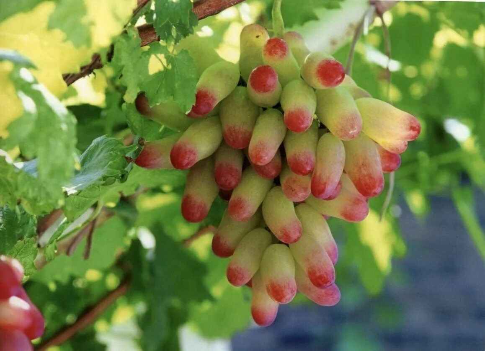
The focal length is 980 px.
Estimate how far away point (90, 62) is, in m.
0.56
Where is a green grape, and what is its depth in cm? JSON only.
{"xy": [328, 166], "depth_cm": 53.5}
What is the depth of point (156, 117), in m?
0.57
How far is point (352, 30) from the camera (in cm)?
70.0
